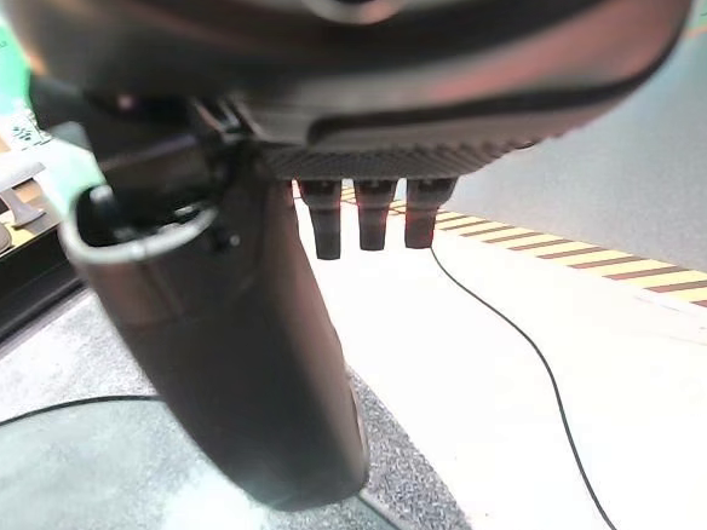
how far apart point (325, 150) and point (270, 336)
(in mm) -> 33 mm or so.
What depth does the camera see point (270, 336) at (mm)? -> 62 mm or so.
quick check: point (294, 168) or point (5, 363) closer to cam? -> Point (294, 168).
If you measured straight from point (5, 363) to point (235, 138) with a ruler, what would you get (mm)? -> I get 1078 mm.
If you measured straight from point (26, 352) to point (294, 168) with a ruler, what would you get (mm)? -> Just about 1051 mm.
